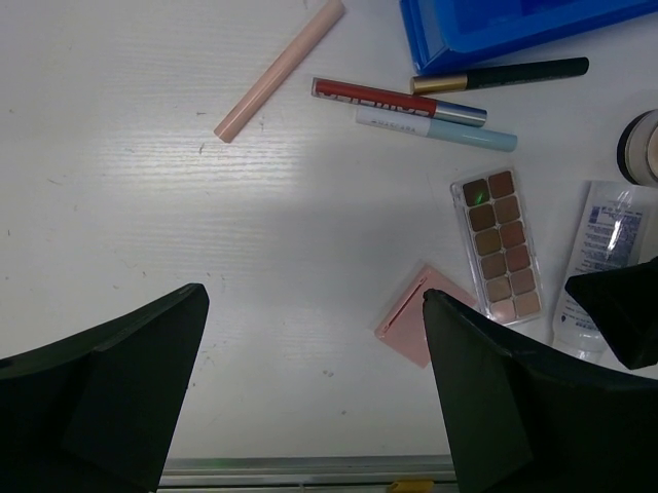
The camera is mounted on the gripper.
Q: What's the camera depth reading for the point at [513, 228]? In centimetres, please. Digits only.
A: 32.3
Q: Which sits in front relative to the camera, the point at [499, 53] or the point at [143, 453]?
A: point at [143, 453]
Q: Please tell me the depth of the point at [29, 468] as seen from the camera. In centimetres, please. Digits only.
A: 6.8
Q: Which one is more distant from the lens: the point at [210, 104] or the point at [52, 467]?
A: point at [210, 104]
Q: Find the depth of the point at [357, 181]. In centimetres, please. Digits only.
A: 31.4
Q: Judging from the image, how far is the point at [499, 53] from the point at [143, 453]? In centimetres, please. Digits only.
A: 31.1
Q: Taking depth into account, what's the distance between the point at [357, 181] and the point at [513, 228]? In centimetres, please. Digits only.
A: 13.2
